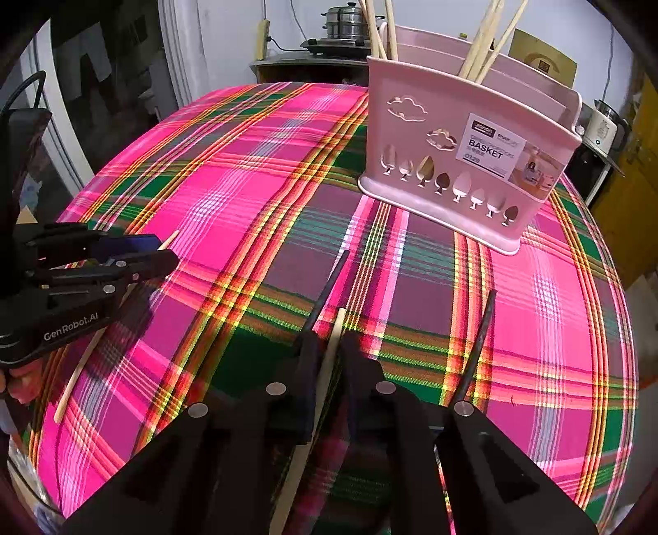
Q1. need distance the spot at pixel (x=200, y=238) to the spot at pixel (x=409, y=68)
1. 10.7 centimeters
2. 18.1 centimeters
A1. 2. 18.1 centimeters

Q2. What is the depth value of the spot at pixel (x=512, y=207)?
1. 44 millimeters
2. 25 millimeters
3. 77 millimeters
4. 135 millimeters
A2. 4. 135 millimeters

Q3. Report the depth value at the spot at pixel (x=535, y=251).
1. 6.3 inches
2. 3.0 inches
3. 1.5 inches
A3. 1. 6.3 inches

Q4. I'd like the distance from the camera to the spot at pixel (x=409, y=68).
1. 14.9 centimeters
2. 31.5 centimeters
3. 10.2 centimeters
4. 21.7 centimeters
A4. 3. 10.2 centimeters

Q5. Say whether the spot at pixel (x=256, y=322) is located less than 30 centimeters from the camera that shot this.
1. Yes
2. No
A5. 1. Yes

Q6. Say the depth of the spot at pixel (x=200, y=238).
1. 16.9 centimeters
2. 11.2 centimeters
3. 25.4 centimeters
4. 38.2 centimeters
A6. 1. 16.9 centimeters

